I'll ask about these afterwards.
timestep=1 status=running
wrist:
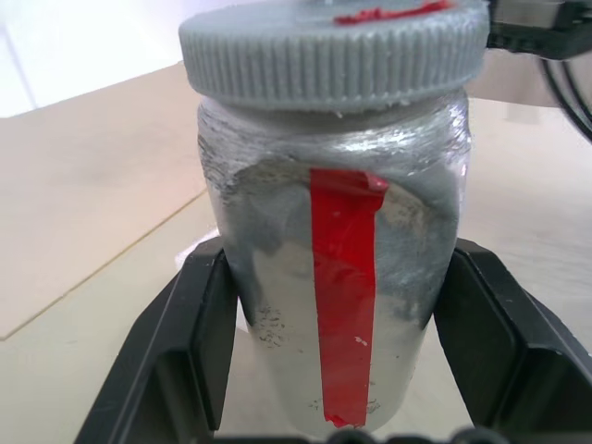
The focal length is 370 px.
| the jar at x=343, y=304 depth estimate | 6.9 centimetres |
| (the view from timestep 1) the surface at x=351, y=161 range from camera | 5.6 centimetres |
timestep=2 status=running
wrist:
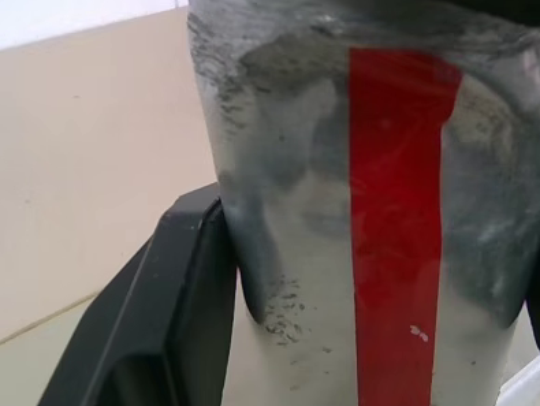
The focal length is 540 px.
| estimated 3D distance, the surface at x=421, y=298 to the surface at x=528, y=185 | 2.1 centimetres |
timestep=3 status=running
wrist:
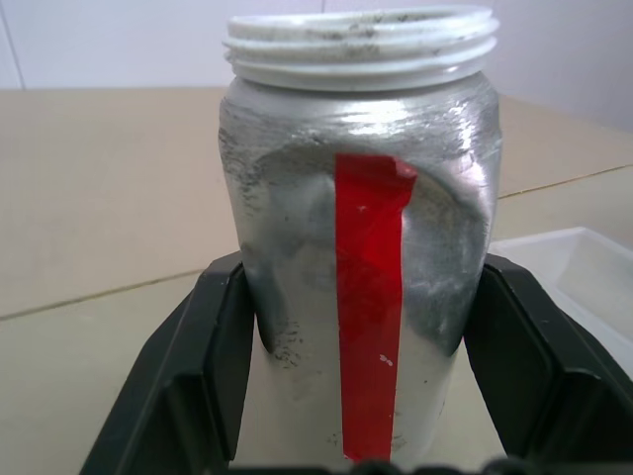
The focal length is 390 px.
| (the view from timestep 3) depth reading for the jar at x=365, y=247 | 6.3 centimetres |
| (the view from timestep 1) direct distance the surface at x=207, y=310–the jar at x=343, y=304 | 2.5 centimetres |
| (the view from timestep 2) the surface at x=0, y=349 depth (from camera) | 26.3 centimetres |
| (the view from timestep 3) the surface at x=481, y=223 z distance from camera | 6.7 centimetres |
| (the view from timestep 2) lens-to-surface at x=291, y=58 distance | 5.9 centimetres |
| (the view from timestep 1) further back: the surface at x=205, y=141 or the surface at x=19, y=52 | the surface at x=19, y=52 |
